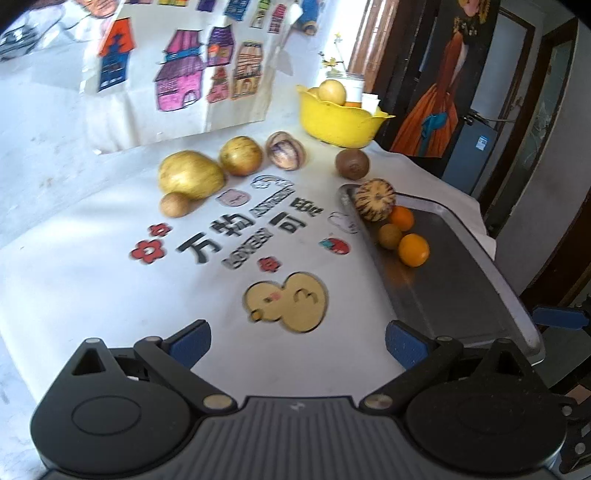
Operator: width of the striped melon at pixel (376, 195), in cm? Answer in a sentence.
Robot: Measured across, the striped melon at pixel (376, 195) comes to 4.9 cm.
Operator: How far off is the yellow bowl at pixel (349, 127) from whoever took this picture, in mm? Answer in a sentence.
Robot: The yellow bowl at pixel (349, 127) is at a depth of 481 mm.
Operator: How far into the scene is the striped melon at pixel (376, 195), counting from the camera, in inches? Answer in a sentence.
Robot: In this image, the depth of the striped melon at pixel (376, 195) is roughly 11.9 in.
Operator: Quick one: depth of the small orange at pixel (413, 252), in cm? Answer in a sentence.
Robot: In camera coordinates, the small orange at pixel (413, 252) has a depth of 26.0 cm.
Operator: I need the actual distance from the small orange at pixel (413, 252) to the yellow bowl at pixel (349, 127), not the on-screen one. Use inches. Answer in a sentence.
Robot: The estimated distance from the yellow bowl at pixel (349, 127) to the small orange at pixel (413, 252) is 13.0 in.
